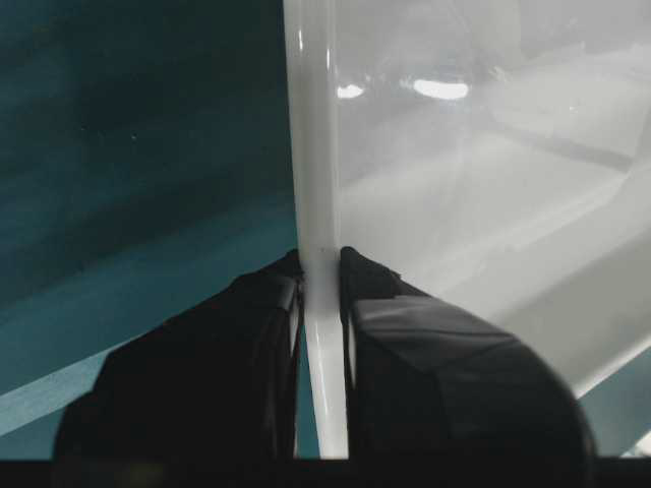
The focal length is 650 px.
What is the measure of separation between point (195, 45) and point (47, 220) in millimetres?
53

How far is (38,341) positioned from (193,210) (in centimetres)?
5.1

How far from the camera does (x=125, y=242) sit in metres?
0.160

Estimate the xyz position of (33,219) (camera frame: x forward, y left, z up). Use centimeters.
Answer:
(14.6, 6.4, 0.5)

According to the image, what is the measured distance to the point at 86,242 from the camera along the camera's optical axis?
0.155 meters

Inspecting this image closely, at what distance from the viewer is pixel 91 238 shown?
0.510ft

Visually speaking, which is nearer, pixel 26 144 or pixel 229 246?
pixel 26 144

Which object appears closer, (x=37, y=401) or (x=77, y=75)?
(x=77, y=75)

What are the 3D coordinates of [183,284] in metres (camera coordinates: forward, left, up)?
(0.173, 0.035, -0.012)

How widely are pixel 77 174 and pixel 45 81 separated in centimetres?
2.2

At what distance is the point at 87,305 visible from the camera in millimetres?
163

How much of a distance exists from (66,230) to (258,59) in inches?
2.41

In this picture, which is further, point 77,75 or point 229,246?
point 229,246

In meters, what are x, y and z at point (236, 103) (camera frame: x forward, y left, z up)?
(0.158, 0.019, 0.033)

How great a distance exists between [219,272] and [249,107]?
0.046 metres

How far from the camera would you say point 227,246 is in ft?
0.573

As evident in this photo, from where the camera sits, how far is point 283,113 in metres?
0.176

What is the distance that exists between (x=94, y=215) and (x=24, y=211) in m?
0.015

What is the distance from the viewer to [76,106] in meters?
0.140

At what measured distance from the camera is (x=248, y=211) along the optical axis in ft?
0.569

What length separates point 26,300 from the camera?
15.5cm
